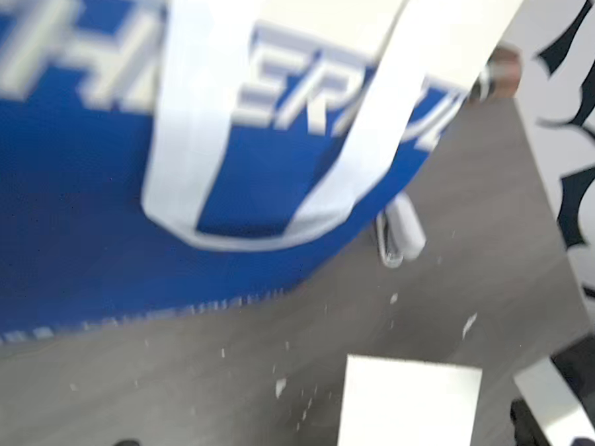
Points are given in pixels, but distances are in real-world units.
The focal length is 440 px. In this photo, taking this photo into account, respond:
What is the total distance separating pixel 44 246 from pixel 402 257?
326mm

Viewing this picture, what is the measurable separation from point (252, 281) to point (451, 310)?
0.263 metres

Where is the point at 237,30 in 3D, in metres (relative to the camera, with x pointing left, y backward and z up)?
(0.016, -0.126, 0.051)

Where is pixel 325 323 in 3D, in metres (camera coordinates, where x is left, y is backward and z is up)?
(-0.025, -0.358, -0.076)

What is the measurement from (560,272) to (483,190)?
7.60 inches

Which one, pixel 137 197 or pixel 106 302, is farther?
pixel 106 302

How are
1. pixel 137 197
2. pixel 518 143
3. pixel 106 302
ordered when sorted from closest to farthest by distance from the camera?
1. pixel 137 197
2. pixel 106 302
3. pixel 518 143

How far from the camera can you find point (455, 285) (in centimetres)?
46.3

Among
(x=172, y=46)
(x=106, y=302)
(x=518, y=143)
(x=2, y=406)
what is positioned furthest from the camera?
(x=518, y=143)

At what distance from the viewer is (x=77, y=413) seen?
25.5cm

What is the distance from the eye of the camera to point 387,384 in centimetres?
20.9

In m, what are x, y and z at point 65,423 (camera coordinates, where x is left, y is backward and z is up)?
(0.121, -0.250, -0.100)

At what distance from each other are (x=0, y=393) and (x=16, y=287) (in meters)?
0.091

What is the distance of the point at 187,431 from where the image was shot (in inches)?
11.11

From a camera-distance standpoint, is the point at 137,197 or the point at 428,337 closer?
the point at 137,197

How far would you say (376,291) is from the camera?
1.303ft

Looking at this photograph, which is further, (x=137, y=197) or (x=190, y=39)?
(x=137, y=197)

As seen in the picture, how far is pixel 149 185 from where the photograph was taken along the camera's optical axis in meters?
0.149

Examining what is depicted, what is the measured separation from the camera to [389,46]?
0.156 meters

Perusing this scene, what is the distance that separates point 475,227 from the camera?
0.508 m

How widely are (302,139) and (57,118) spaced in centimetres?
7.9

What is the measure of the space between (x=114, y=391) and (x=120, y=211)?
0.147m

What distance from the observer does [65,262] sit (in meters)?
0.177
